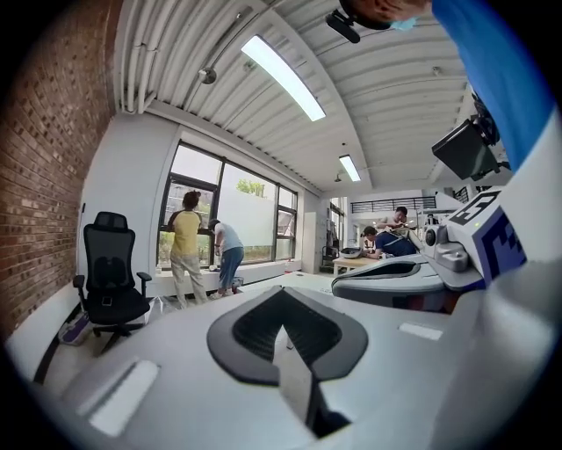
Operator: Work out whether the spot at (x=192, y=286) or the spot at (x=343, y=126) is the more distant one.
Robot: the spot at (x=343, y=126)
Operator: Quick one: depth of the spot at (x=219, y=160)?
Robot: 8.0ft
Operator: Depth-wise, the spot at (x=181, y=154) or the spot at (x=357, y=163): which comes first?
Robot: the spot at (x=181, y=154)
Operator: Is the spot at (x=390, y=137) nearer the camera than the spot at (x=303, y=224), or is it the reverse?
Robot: the spot at (x=390, y=137)
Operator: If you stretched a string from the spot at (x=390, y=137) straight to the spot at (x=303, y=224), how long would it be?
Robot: 10.4ft
